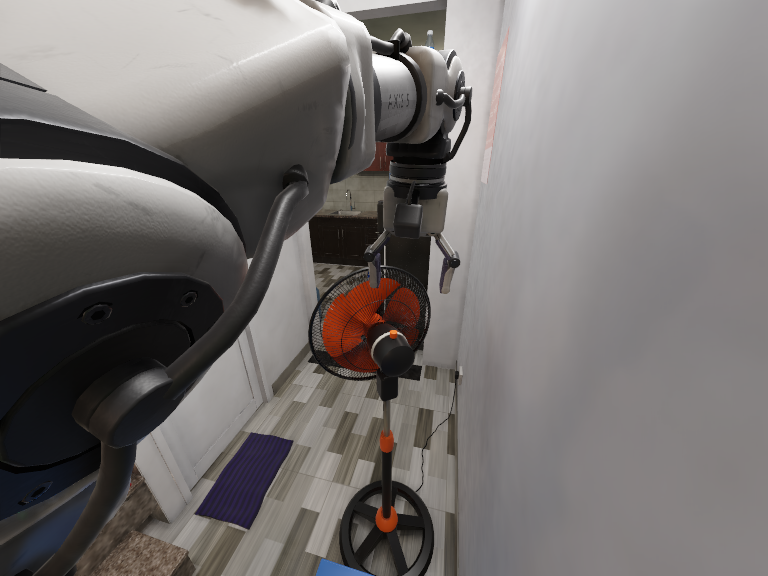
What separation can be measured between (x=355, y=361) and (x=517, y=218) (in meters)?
0.622

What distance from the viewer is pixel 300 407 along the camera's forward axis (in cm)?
191.0

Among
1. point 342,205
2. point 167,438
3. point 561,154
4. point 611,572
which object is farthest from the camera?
point 342,205

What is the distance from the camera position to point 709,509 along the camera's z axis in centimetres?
15.6

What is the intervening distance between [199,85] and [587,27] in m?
0.553

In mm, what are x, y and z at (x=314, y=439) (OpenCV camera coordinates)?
(-434, 945, 1685)

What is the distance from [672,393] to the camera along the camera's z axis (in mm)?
187

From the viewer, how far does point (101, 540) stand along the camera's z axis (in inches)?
40.34

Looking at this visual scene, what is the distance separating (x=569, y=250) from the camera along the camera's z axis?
36.6 cm

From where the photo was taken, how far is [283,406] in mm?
1919

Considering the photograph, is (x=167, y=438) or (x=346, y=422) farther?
(x=346, y=422)

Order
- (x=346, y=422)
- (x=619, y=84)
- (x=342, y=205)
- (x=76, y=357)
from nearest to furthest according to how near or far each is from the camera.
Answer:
1. (x=76, y=357)
2. (x=619, y=84)
3. (x=346, y=422)
4. (x=342, y=205)

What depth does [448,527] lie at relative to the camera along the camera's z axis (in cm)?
127.1

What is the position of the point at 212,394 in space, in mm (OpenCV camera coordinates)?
(-956, 594, 1506)

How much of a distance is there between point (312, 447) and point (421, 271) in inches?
55.55

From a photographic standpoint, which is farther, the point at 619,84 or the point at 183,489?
the point at 183,489

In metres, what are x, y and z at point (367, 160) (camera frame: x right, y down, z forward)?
(-0.008, -0.065, 0.139)

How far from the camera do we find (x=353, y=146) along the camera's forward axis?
11.9 cm

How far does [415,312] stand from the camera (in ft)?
2.924

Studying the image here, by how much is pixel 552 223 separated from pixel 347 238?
4.114 metres

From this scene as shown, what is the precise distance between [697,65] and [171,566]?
179.5 centimetres

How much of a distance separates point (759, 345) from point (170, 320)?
25.5cm

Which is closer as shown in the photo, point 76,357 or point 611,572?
point 76,357
